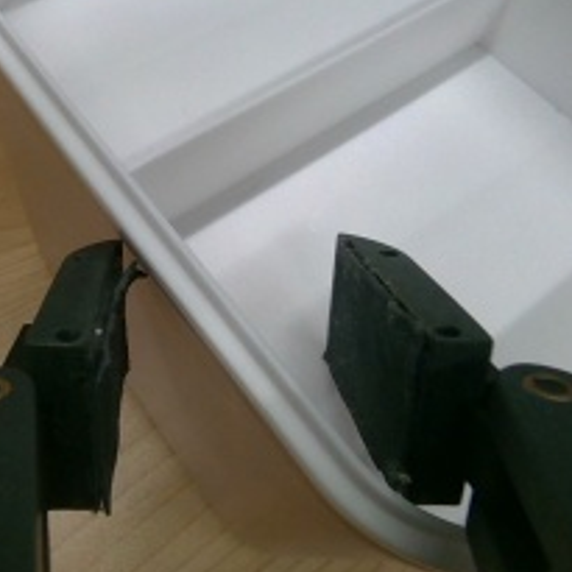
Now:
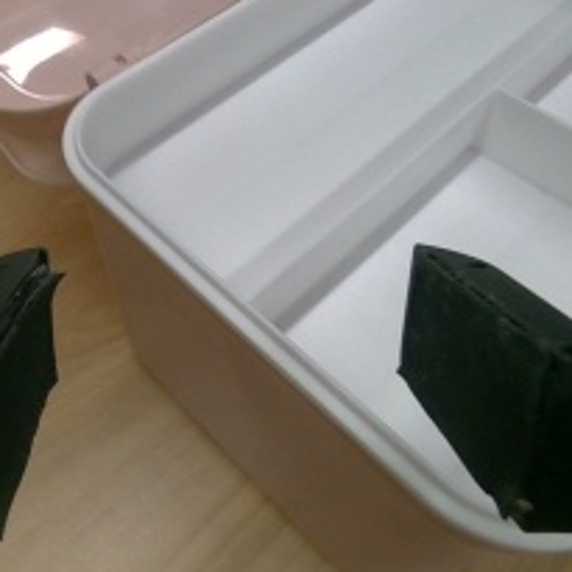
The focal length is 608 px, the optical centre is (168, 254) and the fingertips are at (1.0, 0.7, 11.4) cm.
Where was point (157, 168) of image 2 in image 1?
[66, 12]
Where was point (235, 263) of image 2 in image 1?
[139, 146]
